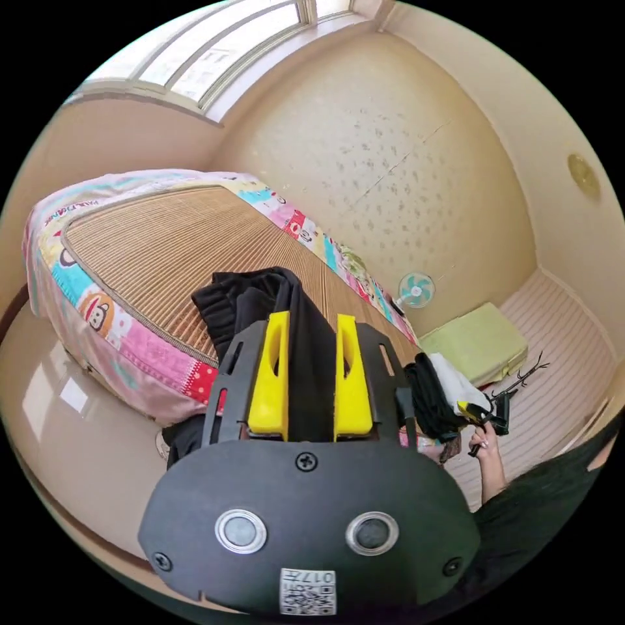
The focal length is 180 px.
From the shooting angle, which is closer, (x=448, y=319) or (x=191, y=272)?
(x=191, y=272)

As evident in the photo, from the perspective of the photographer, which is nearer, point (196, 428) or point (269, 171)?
point (196, 428)

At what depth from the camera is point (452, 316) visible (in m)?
2.203

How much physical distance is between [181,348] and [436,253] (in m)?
2.277

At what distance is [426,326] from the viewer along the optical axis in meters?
2.307

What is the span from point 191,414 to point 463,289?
2.816 meters

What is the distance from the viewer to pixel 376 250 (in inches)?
68.91

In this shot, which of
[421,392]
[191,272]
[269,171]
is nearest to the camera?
[191,272]

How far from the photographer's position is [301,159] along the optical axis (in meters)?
1.279

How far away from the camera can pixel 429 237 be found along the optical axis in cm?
162.5

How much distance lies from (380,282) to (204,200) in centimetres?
180.1

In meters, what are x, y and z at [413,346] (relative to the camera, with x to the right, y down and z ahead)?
(0.806, 0.225, 1.398)

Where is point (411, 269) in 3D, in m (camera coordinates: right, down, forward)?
(1.067, -0.558, 1.848)

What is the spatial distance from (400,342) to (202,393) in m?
1.231

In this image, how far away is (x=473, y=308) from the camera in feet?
6.949

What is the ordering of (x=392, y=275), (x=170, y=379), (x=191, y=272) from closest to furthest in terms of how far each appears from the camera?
(x=170, y=379) < (x=191, y=272) < (x=392, y=275)

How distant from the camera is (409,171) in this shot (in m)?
1.260

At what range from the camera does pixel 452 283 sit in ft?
6.273

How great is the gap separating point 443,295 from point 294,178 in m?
2.159

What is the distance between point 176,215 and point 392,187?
68.80 inches

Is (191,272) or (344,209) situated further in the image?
(344,209)

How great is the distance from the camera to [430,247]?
1.680 metres

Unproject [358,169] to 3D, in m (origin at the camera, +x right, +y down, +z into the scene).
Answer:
(0.383, -1.346, 1.310)
